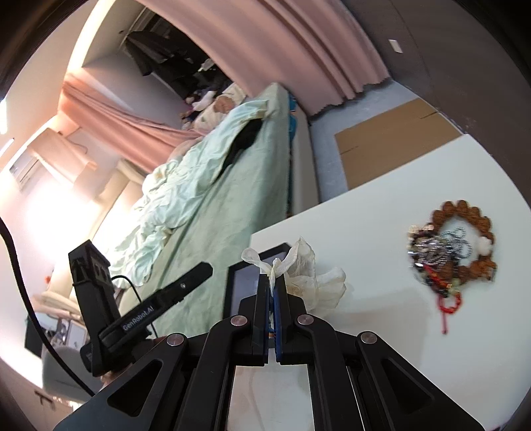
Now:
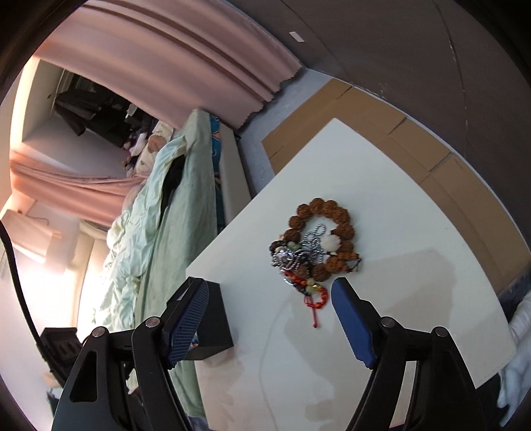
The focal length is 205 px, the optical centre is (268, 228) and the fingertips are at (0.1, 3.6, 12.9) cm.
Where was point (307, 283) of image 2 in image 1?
[449, 284]
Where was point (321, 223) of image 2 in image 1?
[461, 227]
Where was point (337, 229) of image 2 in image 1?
[486, 235]
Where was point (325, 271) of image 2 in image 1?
[469, 275]
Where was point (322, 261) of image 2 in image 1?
[464, 264]
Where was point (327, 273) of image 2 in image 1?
[468, 277]
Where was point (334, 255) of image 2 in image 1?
[483, 259]
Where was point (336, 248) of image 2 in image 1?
[487, 253]
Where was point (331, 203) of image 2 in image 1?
[476, 210]
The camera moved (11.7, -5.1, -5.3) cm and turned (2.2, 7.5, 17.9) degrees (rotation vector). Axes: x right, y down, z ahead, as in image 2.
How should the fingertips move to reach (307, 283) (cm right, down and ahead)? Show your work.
In image 1: (449, 284)
Lens distortion: too large to triangulate
Depth ≈ 19.4 cm
Right of the camera ≈ 3.8 cm
Down from the camera ≈ 5.5 cm
Offset = (right, down, depth) − fingertips = (3.8, 5.5, 19.4) − (0.1, 3.6, 12.9) = (3.7, 1.9, 6.5) cm
Between the fingers? no
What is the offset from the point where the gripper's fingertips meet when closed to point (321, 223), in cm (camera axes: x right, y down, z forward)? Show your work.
In image 1: (461, 227)
Lens distortion: too large to triangulate
Depth ≈ 22.6 cm
Right of the camera ≈ 6.0 cm
Down from the camera ≈ -0.5 cm
Offset = (right, down, depth) − fingertips = (6.0, -0.5, 22.6) − (0.1, 3.6, 12.9) = (5.9, -4.1, 9.7) cm
Between the fingers? no
